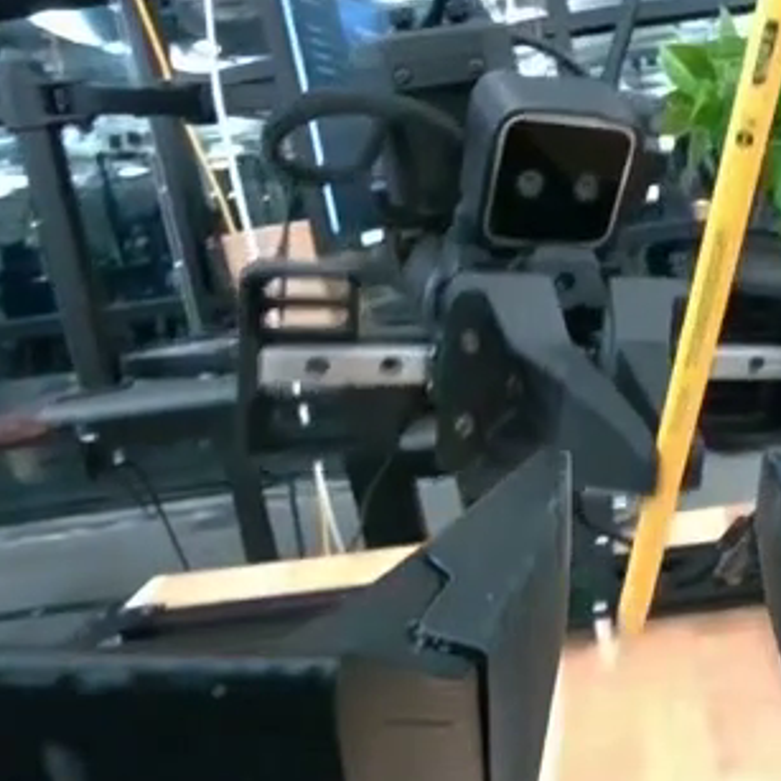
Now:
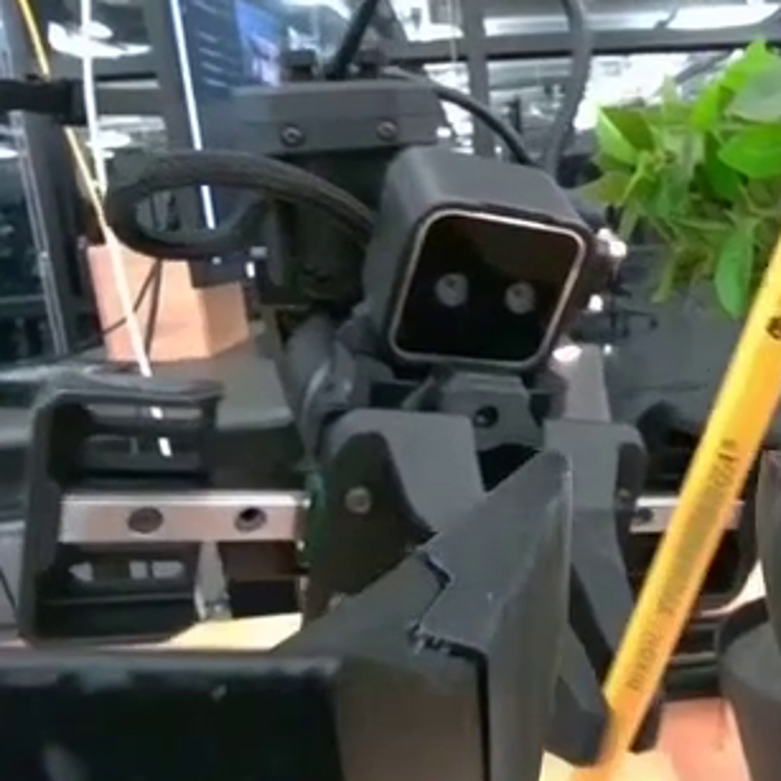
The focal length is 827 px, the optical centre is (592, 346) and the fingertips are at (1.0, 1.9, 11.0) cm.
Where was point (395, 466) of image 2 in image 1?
[496, 315]
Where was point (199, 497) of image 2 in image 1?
[353, 349]
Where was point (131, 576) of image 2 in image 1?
[305, 419]
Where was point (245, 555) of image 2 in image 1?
[388, 398]
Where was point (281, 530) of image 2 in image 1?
[414, 374]
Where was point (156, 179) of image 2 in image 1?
[299, 113]
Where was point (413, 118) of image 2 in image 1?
[496, 54]
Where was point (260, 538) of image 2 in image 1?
[400, 381]
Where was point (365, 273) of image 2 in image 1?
[461, 179]
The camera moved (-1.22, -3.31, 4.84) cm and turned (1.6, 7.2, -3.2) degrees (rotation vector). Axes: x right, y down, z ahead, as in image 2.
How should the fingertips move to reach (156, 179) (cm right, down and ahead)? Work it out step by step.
Same point in image 1: (299, 113)
Lens distortion: small
Corrected for the turn = (299, 113) rotated by (-1.6, -7.2, 3.2) degrees = (193, 106)
Shift in y = 106 - 179 = -73 px
Pixels from centre = 106 - 346 = -240 px
Depth = (focal length * move down - pixels from centre * move ahead) / shift = (827 * (-3.31) - (-240) * 4.84) / (-73) = (-2737.37 - (-1161.6)) / (-73) = -1575.77 / (-73) = 21.6 cm
Right of the camera = (x - centre x) * depth / focal length = (156 - 592) * 21.6 / 827 = -11.4 cm
Down from the camera = (y - centre y) * depth / focal length = (179 - 346) * 21.6 / 827 = -4.4 cm
From the fingertips = (right, down, depth) - fingertips = (-11.4, -4.4, 21.6) - (1.0, 1.9, 11.0) = (-12.4, -6.3, 10.6) cm
Between the fingers? no
